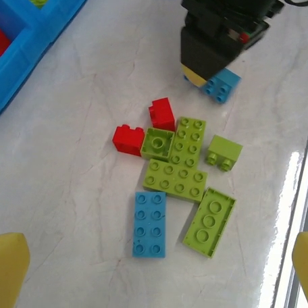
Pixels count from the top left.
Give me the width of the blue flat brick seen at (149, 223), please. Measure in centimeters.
3.2
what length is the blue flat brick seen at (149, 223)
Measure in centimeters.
6.4
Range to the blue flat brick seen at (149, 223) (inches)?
10.3
